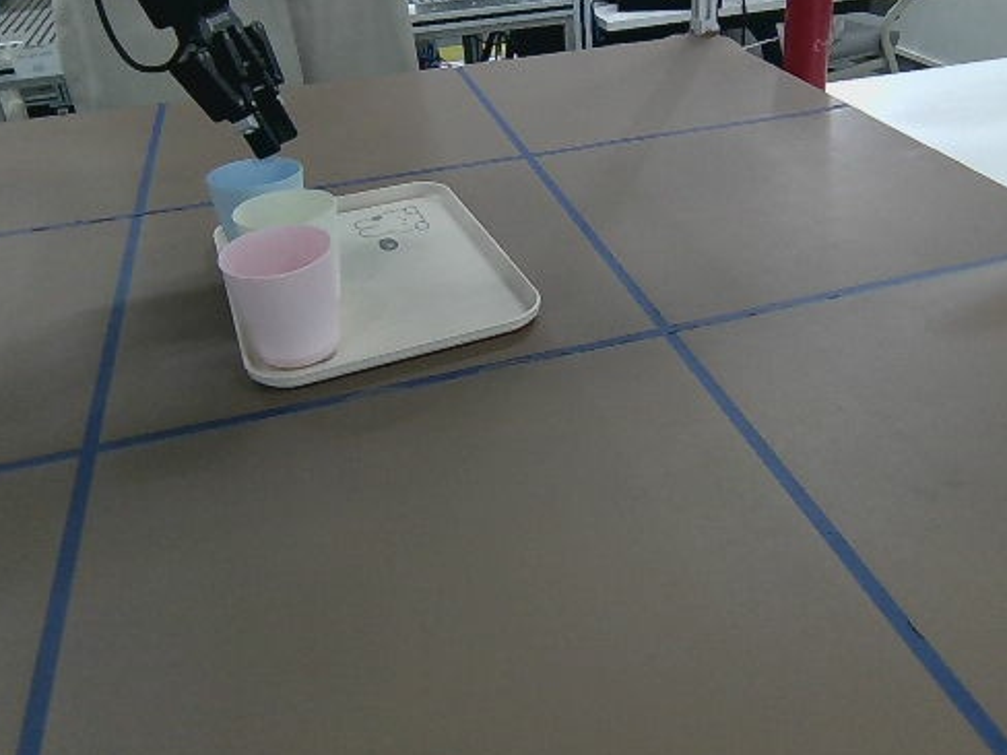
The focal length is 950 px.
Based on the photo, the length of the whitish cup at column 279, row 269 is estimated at 0.105 m.
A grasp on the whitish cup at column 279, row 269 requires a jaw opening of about 0.072 m.
